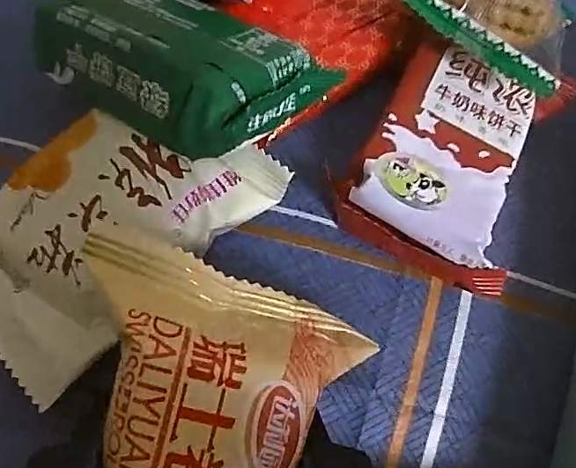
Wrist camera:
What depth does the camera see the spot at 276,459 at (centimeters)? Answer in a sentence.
The spot at 276,459 has a depth from the camera of 9.2 centimetres.
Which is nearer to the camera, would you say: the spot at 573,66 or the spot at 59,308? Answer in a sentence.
Depth-wise, of the spot at 573,66 and the spot at 59,308, the nearer is the spot at 59,308.
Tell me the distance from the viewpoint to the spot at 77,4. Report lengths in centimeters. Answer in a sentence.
From where the picture was taken, the spot at 77,4 is about 13.3 centimetres away.
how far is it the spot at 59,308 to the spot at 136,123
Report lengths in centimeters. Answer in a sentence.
In the real scene, the spot at 59,308 and the spot at 136,123 are separated by 5.2 centimetres, point to point.
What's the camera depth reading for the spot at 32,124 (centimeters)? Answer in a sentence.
By my estimate, the spot at 32,124 is 16.2 centimetres from the camera.
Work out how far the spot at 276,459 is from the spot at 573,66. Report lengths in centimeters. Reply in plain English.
Straight-line distance, the spot at 276,459 to the spot at 573,66: 17.8 centimetres.
